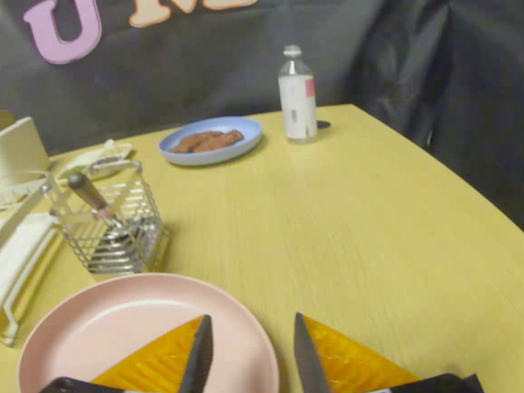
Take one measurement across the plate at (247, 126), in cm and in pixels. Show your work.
True span ≈ 19.9 cm
Edges: (160, 151), (261, 131)
Span in the image = √((261 - 160)² + (151 - 131)²) = 103 px
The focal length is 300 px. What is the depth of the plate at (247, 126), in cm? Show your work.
Distance from the camera = focal length · true span / span in the image = 300 · 19.9 / 103 = 58.0 cm
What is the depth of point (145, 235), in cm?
30.2
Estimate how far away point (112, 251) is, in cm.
27.7
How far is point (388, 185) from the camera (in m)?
0.367
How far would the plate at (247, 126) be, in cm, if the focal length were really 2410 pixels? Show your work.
Distance from the camera = focal length · true span / span in the image = 2410 · 19.9 / 103 = 465.6 cm
